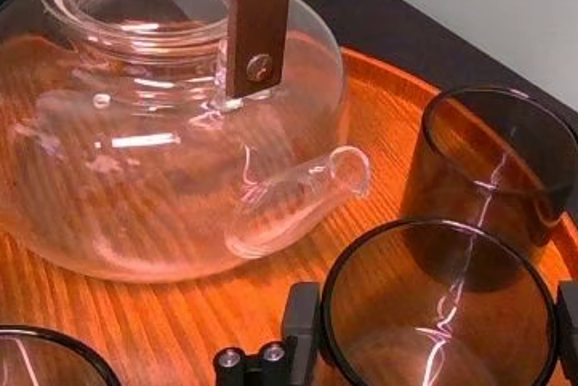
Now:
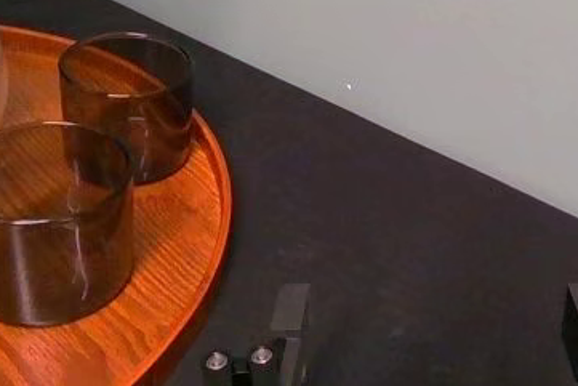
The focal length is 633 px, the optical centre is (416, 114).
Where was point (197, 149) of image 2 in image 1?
[547, 242]
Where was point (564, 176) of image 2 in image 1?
out of view
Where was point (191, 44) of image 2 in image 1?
[507, 76]
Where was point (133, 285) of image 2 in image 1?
out of view
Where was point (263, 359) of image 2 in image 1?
on the gripper
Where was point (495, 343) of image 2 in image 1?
out of view
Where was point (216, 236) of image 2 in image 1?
out of view
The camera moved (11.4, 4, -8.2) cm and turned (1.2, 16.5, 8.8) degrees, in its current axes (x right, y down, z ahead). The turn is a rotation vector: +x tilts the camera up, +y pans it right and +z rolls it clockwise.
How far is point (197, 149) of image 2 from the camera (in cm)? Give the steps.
Same point in image 1: (547, 242)
Lens distortion: small
With the camera's turn undone = (547, 242) rotated by (-1.2, -16.5, -8.8) degrees = (382, 246)
Shift in x = 382 - 197 = 185 px
Pixels from centre = 382 - 416 = -34 px
Depth = (focal length · move right - pixels from centre · move ahead) / shift = (633 · 11.4 - (-34) · (-8.2)) / 185 = (7216.2 - 278.8) / 185 = 6937.4 / 185 = 37.5 cm
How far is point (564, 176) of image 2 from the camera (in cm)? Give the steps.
Same point in image 1: out of view, so can't triangulate
Depth ≈ 41.7 cm
